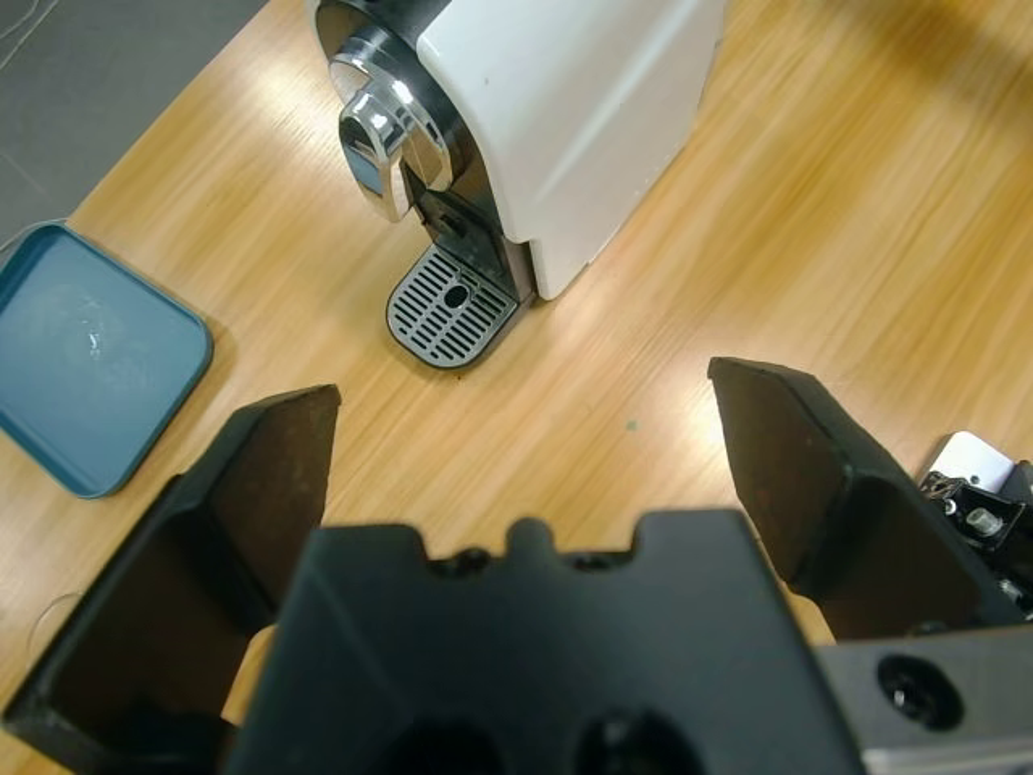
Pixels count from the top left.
Suppose the blue tray at (102, 356) and a cup placed at the exact middle of the image trade positions. Which way does the cup travel, right or left? left
If the gripper is at the image centre, which way, left or right, must it move in the image to reach the blue tray at (102, 356)? left
